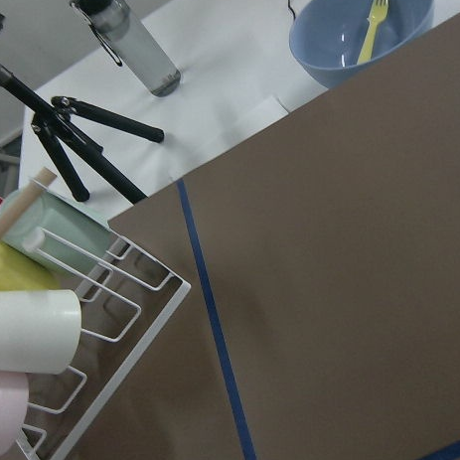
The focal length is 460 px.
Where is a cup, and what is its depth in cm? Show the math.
Location: (22, 332)
Edges: (21, 291), (21, 372)
Span in the image = 372 - 291 = 81 px
Real span ≈ 6.6 cm
Depth = focal length · real span / span in the image = 460 · 6.6 / 81 = 37.5 cm
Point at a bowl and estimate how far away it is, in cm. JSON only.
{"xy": [329, 30], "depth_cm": 66.7}
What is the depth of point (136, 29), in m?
0.783
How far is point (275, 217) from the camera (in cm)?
48.3
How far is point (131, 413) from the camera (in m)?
0.439
